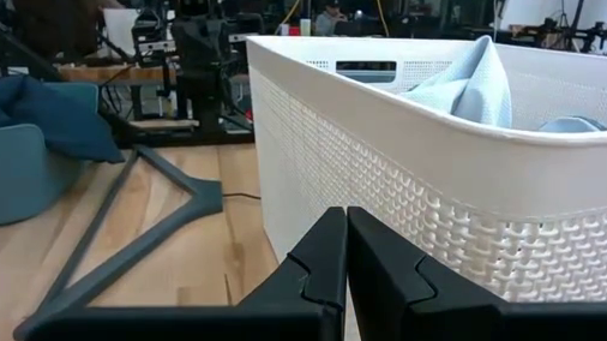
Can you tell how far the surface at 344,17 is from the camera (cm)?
about 457.0cm
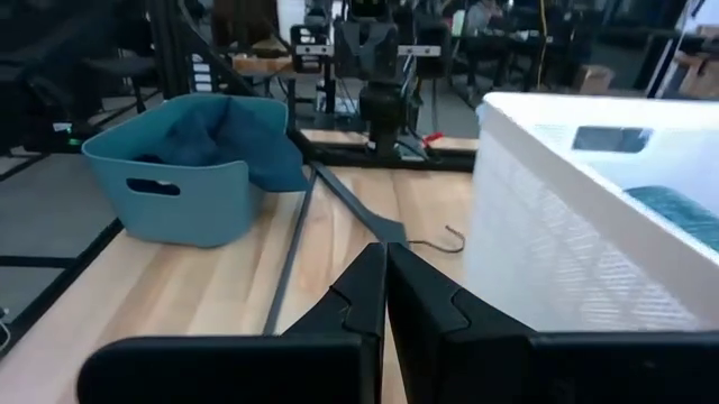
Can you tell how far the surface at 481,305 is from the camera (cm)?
about 6.5cm
